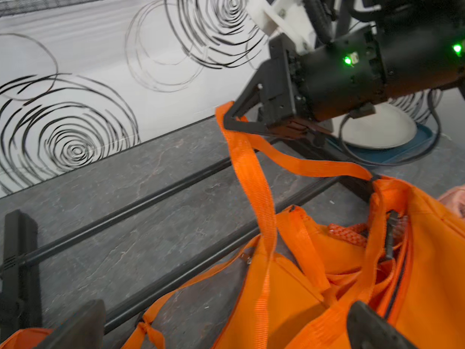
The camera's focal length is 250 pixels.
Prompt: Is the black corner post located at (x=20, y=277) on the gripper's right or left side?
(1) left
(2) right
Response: 1

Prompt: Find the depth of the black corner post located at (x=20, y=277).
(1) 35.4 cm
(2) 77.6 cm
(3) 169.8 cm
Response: 1

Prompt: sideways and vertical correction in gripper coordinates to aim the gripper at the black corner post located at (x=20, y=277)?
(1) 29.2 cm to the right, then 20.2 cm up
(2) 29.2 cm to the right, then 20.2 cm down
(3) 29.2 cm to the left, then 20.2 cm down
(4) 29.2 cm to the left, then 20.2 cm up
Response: 3

